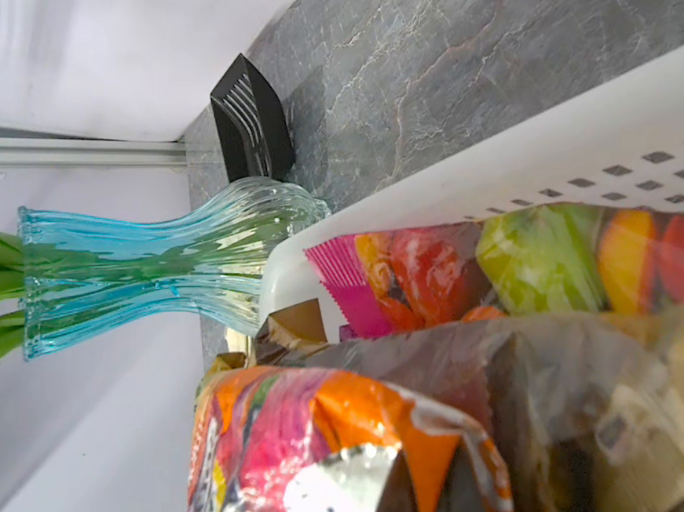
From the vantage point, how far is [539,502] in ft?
0.289

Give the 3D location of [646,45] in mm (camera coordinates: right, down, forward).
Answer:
(122, -78, 188)

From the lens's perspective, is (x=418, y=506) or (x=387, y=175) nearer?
(x=418, y=506)

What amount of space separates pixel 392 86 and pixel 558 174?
0.228m

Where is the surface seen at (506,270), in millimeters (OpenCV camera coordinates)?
(43, 3, 133)

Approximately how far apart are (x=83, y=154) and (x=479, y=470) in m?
0.758

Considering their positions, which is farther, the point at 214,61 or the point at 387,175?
the point at 214,61

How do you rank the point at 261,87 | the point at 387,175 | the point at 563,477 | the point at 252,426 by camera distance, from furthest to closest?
the point at 261,87
the point at 387,175
the point at 252,426
the point at 563,477

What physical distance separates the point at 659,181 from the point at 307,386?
9.4cm

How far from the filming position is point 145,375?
2.515 ft

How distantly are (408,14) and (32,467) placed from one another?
25.99 inches

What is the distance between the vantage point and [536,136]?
0.120 metres

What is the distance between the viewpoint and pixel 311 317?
24.4cm

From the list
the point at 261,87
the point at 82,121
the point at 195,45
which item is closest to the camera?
the point at 261,87

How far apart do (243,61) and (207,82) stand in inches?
6.55

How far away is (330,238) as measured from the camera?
0.667 ft

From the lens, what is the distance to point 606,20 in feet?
0.660

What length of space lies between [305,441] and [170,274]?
27.9 cm

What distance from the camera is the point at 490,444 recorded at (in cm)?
9.5

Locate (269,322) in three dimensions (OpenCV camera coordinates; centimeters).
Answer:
(-3.1, 2.7, 25.5)

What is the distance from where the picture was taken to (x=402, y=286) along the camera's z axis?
17.0cm

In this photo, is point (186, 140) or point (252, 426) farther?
point (186, 140)

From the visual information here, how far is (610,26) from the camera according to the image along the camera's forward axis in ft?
0.655
